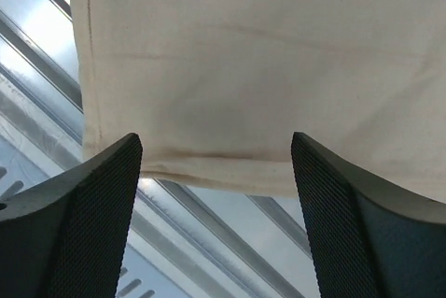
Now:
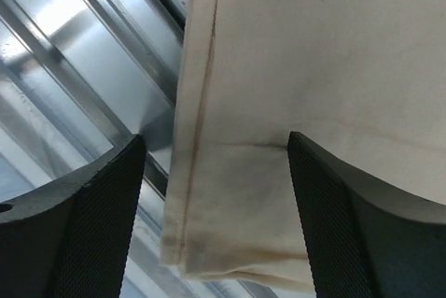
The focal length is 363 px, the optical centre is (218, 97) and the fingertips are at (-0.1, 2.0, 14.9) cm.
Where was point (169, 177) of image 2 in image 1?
[81, 89]
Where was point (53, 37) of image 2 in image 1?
out of view
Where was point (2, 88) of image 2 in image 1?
out of view
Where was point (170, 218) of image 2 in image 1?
[88, 125]
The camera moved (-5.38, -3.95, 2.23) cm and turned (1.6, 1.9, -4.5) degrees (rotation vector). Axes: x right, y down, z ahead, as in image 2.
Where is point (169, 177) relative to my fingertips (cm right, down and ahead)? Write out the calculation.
In image 1: (81, 89)
Lens distortion: small
Corrected for the turn = (81, 89) rotated by (-1.6, -1.9, 4.5) degrees = (68, 88)
Disparity in x = 68 - 169 = -101 px
Pixels from centre = 68 - 218 = -150 px
Depth = (focal length * move right - pixels from centre * move ahead) / disparity = (363 * (-5.38) - (-150) * 2.23) / (-101) = (-1952.94 - (-334.5)) / (-101) = -1618.44 / (-101) = 16.0 cm
Right of the camera = (x - centre x) * depth / focal length = (169 - 218) * 16.0 / 363 = -2.2 cm
Down from the camera = (y - centre y) * depth / focal length = (177 - 97) * 16.0 / 363 = 3.5 cm
Offset = (right, down, depth) - fingertips = (-2.2, 3.5, 16.0) - (-0.1, 2.0, 14.9) = (-2.1, 1.5, 1.1) cm
Between the fingers? maybe
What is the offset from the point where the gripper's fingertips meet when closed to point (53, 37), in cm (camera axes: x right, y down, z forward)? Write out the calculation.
In image 1: out of view, so can't triangulate
Estimated depth ≈ 14.1 cm
Right of the camera = (x - centre x) * depth / focal length = (53 - 218) * 14.1 / 363 = -6.4 cm
Down from the camera = (y - centre y) * depth / focal length = (37 - 97) * 14.1 / 363 = -2.3 cm
Offset = (right, down, depth) - fingertips = (-6.4, -2.3, 14.1) - (-0.1, 2.0, 14.9) = (-6.3, -4.3, -0.8) cm
Between the fingers? no
